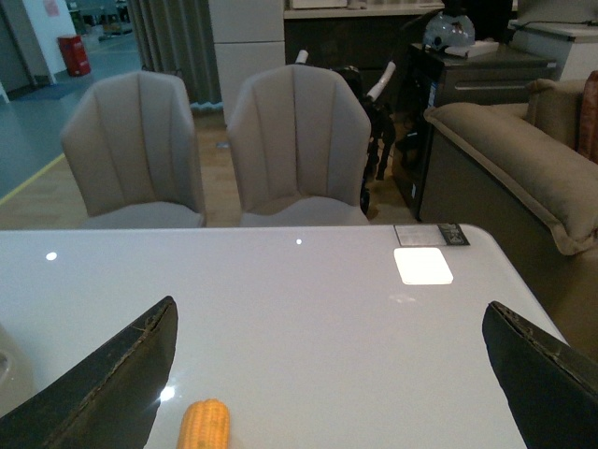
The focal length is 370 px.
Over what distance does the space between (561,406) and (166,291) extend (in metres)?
0.64

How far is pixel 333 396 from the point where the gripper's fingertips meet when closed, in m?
0.41

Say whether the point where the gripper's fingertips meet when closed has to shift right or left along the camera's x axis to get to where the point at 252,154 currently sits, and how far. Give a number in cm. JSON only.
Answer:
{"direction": "left", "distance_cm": 14.7}

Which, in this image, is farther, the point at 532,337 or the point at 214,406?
the point at 214,406

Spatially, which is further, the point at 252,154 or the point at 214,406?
the point at 252,154

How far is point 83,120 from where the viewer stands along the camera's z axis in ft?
3.62

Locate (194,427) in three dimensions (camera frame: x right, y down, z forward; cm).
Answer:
(-10.4, 19.8, 36.7)

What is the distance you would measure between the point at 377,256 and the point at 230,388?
1.213ft

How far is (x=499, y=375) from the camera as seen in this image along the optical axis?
0.09 meters

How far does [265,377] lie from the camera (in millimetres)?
484

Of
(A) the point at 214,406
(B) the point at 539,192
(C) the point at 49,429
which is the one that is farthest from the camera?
(B) the point at 539,192

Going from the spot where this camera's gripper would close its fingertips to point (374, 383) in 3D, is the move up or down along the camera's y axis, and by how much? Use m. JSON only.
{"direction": "down", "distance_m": 0.177}

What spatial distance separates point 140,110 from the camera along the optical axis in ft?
3.71

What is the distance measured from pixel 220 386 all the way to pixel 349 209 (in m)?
0.85

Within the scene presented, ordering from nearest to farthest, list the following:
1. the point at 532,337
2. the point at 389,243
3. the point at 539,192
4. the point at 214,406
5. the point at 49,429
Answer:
the point at 49,429
the point at 532,337
the point at 214,406
the point at 389,243
the point at 539,192

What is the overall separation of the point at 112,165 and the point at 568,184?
1339 millimetres

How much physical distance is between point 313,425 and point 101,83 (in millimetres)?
1128

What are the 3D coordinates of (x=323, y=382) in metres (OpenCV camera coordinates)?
(0.032, 0.199, 0.481)

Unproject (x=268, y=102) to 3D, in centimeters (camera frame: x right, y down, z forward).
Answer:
(-9.0, -37.1, 109.0)

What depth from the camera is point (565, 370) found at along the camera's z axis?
72mm

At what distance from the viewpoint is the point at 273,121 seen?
3.640 ft

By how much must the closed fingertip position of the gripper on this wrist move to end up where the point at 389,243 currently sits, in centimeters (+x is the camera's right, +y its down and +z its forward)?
(17.2, 0.7, 64.7)

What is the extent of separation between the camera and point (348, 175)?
116.2cm

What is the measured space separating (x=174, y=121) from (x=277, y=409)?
929 mm

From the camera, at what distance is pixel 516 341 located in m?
0.09

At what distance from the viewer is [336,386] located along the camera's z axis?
476 millimetres
